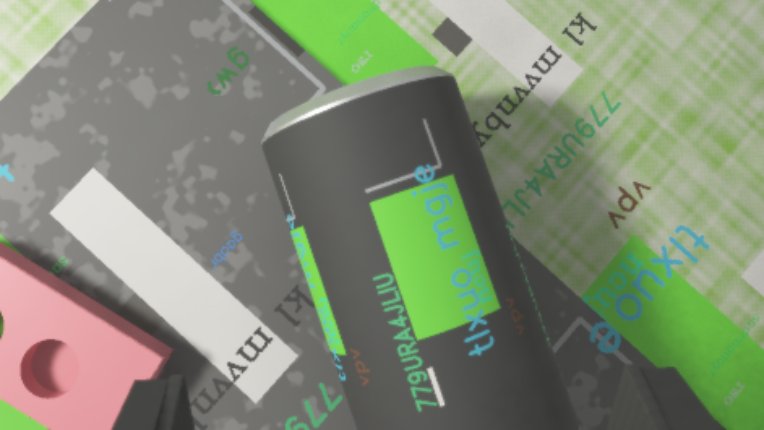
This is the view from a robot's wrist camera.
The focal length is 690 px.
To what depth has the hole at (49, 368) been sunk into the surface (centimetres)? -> Around 1 cm
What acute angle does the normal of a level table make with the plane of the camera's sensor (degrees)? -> Around 84 degrees
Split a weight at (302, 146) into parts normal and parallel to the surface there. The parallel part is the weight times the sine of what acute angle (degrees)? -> Around 40 degrees
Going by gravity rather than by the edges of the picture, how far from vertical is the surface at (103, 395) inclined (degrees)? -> Around 90 degrees
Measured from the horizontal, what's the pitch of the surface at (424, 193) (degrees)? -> Around 10 degrees
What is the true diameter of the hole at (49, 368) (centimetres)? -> Around 2 cm
